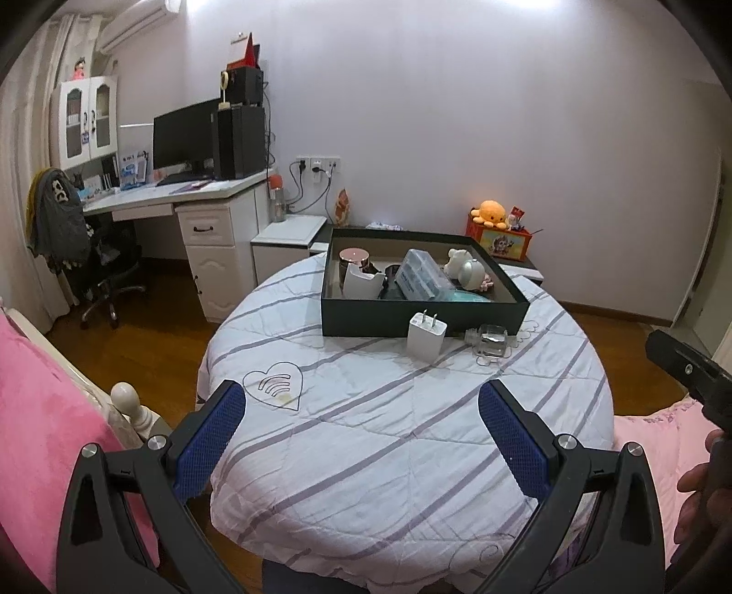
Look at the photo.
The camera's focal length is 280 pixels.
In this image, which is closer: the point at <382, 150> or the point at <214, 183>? the point at <214, 183>
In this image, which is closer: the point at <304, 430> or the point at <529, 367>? the point at <304, 430>
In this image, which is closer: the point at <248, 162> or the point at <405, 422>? the point at <405, 422>
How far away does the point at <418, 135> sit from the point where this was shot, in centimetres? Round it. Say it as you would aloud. one hundred twenty-seven centimetres
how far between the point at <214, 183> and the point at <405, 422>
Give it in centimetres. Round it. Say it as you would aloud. one hundred thirty centimetres
